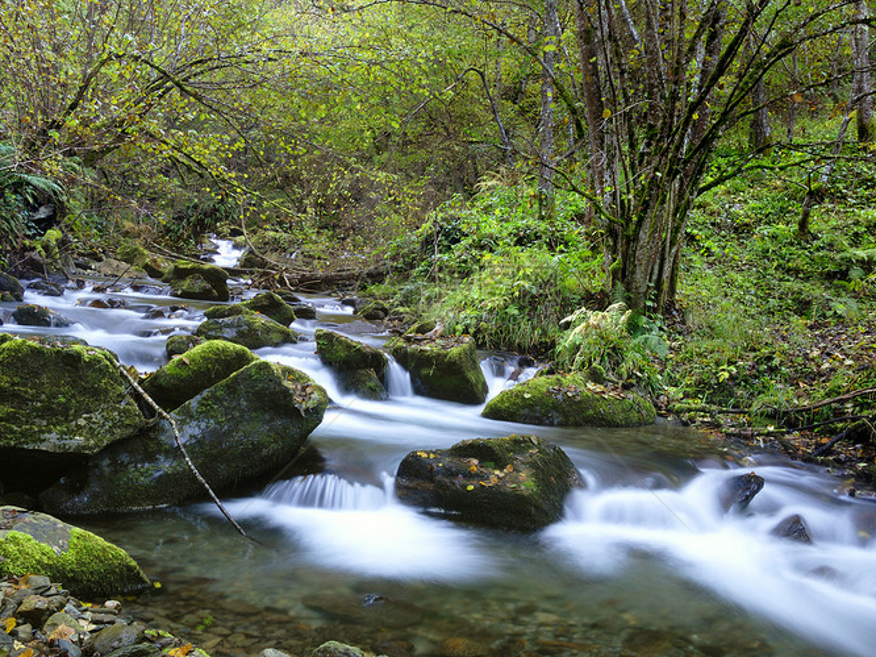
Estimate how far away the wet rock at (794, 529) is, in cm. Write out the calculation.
Endpoints: (772, 531), (812, 541)
Physical span ≈ 34.4 cm
Span in the image = √((812 − 772)² + (541 − 531)²) = 41 px
Focal length ≈ 600 px
Depth = focal length × physical span / span in the image = 600 × 34.4 / 41 = 503.4 cm
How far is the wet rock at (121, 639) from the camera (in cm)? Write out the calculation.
Endpoints: (92, 646), (142, 629)
Physical span ≈ 23.4 cm
Span in the image = √((142 − 92)² + (646 − 629)²) = 53 px
Depth = focal length × physical span / span in the image = 600 × 23.4 / 53 = 264.9 cm
